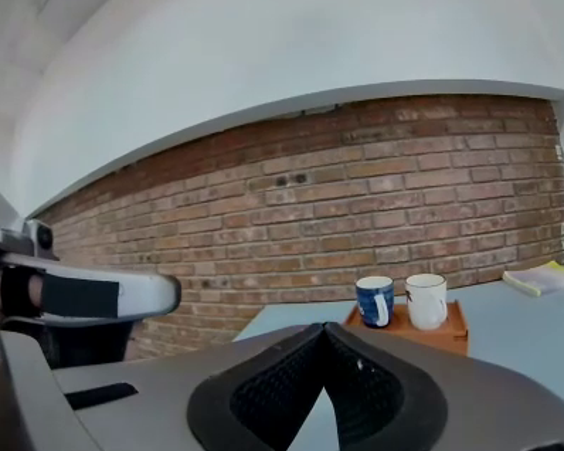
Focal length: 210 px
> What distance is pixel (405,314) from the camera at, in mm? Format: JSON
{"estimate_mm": 386}
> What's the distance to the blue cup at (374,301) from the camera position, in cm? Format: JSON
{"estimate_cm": 35.6}
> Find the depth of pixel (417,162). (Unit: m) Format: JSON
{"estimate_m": 0.577}
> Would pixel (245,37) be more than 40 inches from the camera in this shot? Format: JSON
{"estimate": false}
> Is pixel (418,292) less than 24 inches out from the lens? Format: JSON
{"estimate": true}
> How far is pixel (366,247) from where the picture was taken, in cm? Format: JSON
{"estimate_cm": 65.1}
